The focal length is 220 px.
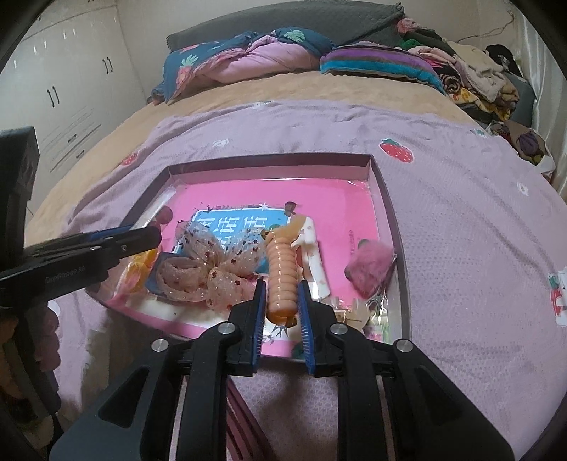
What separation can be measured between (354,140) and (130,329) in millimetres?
405

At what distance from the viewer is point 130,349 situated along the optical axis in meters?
0.152

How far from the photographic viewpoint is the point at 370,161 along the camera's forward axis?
0.245 metres

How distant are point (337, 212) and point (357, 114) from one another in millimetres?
306

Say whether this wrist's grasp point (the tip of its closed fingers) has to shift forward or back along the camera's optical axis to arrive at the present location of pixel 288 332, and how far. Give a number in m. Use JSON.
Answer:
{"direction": "forward", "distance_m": 0.028}

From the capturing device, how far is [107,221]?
0.288 meters

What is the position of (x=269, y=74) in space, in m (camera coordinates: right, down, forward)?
(-0.063, -0.853, 0.945)

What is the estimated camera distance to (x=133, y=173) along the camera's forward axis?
1.167 ft

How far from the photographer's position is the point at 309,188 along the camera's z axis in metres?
0.266

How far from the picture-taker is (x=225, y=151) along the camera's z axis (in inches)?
13.94

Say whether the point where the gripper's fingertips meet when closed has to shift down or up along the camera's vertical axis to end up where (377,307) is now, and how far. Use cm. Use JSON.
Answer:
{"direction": "down", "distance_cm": 2.3}

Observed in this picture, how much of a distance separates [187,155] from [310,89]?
1.647ft

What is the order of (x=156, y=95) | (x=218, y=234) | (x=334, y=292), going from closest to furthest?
1. (x=334, y=292)
2. (x=218, y=234)
3. (x=156, y=95)

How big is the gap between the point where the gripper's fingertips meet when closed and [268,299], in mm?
19

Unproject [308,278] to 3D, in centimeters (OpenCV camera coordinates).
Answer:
(2.0, 3.4, 15.9)

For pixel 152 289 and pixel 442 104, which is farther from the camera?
pixel 442 104

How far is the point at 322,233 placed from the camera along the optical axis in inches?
8.58

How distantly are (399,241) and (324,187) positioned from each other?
0.439 feet

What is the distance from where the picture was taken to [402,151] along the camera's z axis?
11.44 inches

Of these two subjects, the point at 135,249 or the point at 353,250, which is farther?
the point at 353,250

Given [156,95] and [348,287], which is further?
[156,95]

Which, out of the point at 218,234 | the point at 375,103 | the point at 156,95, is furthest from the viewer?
the point at 156,95

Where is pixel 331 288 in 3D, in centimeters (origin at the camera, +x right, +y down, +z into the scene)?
(4.2, 4.7, 17.6)

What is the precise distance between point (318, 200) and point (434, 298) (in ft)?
0.543

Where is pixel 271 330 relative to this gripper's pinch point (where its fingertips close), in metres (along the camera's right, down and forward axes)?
(-0.009, 0.040, 0.030)

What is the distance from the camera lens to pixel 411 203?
0.219m

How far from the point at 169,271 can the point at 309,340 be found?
137mm
